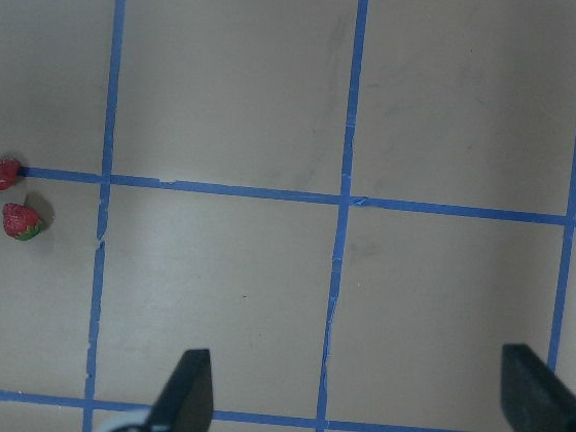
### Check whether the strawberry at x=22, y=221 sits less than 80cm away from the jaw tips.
Yes.

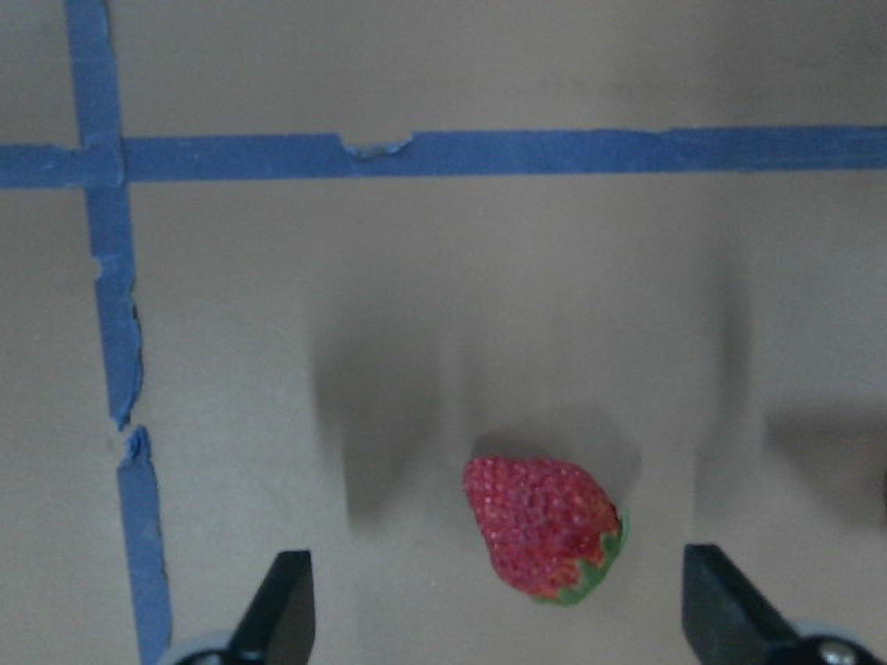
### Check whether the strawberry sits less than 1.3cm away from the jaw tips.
No.

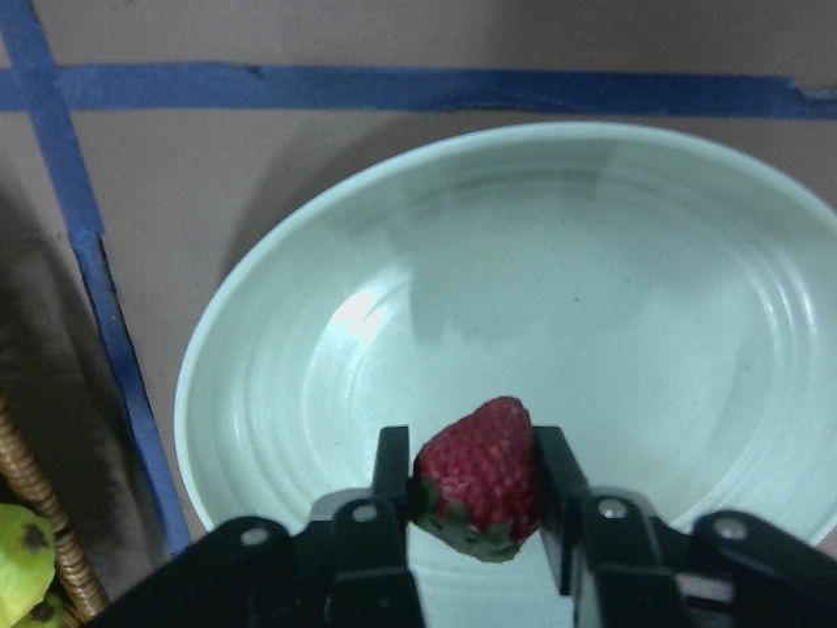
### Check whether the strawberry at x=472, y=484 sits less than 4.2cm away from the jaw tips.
Yes.

